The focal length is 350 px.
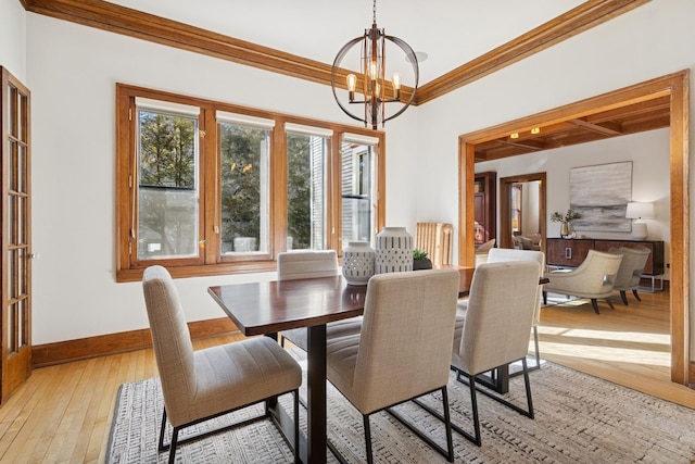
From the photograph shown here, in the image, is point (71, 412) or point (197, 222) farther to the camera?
point (197, 222)

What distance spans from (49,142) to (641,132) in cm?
799

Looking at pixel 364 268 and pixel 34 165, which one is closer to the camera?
pixel 364 268

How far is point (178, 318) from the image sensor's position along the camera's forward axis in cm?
134

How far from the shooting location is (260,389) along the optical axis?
149 cm

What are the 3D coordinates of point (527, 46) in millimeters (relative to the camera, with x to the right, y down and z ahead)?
(1694, -1750, 3283)

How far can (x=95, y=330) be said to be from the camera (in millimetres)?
2895

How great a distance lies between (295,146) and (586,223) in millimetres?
5671

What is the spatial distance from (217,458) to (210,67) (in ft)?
10.6

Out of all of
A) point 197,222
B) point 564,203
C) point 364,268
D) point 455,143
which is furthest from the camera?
point 564,203

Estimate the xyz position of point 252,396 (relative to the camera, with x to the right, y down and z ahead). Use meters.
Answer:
(-0.40, 0.69, 1.47)

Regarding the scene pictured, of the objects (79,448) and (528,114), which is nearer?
(79,448)

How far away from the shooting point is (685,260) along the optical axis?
2.38 m

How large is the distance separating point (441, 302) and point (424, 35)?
108 inches

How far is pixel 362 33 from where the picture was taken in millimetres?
3188

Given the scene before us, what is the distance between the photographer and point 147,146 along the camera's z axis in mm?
3146

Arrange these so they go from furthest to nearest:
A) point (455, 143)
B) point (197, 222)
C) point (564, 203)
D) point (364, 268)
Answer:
point (564, 203)
point (455, 143)
point (197, 222)
point (364, 268)

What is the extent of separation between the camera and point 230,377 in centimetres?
147

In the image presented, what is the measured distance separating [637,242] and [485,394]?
5054mm

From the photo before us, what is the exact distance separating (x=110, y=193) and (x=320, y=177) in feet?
6.78

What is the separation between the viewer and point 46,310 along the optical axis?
8.89 feet

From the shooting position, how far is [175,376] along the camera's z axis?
1.31m

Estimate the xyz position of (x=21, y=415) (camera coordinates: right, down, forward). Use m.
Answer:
(-1.89, 1.06, 2.02)
